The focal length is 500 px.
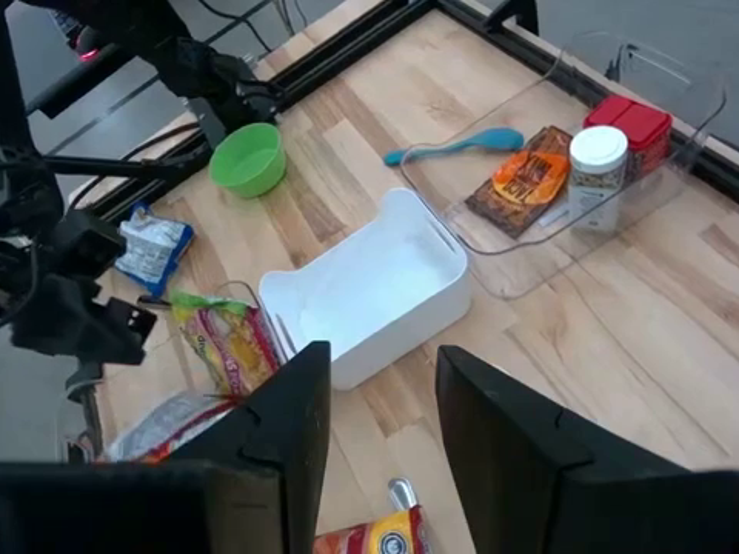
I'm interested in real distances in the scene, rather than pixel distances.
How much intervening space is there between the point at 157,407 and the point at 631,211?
0.561 metres

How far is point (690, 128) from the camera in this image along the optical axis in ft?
1.597

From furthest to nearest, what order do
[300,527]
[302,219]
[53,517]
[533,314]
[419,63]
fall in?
[419,63] → [302,219] → [533,314] → [300,527] → [53,517]

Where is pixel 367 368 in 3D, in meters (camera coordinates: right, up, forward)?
(-0.003, -0.092, 0.502)

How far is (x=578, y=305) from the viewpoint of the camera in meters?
0.492

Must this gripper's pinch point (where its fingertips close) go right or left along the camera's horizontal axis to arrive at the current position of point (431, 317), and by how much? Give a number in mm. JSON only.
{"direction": "right", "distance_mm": 56}

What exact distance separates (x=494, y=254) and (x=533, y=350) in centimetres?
11.6

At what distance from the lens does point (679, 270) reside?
1.563ft

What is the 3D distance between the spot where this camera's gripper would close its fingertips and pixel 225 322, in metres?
0.398

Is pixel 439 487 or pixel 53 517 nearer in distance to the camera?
pixel 53 517

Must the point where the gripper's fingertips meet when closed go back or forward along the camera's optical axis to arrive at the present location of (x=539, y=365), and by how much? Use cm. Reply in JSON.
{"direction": "forward", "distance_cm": 36.5}

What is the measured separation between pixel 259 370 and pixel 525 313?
27.3cm

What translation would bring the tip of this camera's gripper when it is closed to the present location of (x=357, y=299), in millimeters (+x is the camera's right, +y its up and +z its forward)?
(-18, -7, 465)

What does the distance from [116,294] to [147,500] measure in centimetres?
79.0

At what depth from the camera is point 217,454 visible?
0.060 m

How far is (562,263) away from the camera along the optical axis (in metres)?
0.518

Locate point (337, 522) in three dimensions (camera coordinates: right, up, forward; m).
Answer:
(-0.030, -0.228, 0.461)

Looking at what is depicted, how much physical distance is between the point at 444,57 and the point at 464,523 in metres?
0.624

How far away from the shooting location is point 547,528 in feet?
0.202

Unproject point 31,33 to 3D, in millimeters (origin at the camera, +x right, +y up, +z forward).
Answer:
(-900, 650, 1268)

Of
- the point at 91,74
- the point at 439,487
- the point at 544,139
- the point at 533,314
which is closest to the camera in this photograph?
the point at 439,487

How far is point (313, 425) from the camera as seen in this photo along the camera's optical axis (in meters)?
0.077

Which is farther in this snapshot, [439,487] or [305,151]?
[305,151]

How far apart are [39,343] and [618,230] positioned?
52.9 centimetres

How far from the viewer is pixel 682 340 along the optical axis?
0.445 m

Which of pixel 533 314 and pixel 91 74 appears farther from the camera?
pixel 91 74

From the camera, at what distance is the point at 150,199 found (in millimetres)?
810
